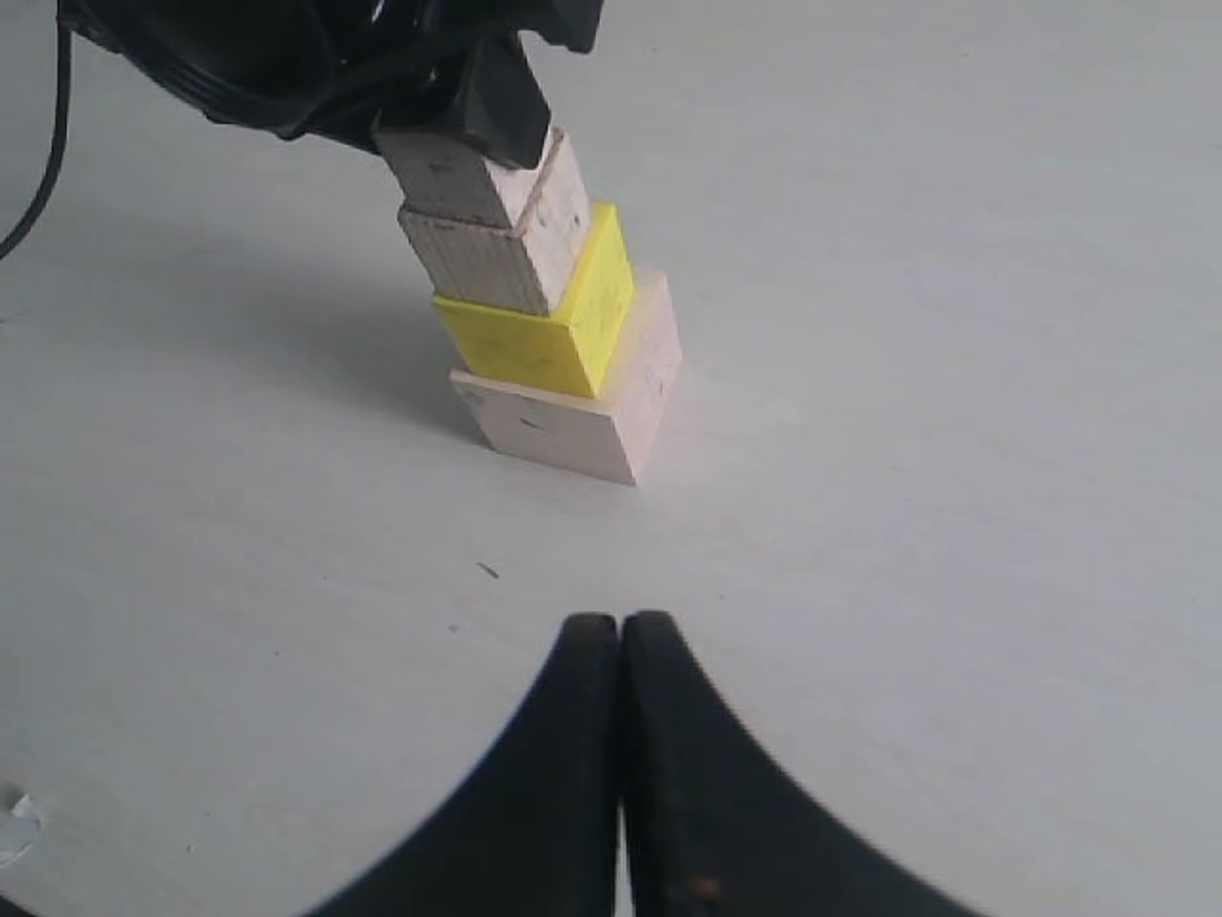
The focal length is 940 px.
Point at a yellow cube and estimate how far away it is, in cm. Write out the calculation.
Pixel: (558, 352)
Edges: (472, 371), (633, 278)
Span in the image = √((633 − 472)² + (371 − 278)²) = 186 px
Real span ≈ 8.2 cm
Distance from the camera = focal length × real span / span in the image = 940 × 8.2 / 186 = 41.4 cm
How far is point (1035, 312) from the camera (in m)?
0.476
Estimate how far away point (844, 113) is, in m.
0.560
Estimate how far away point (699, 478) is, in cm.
46.9
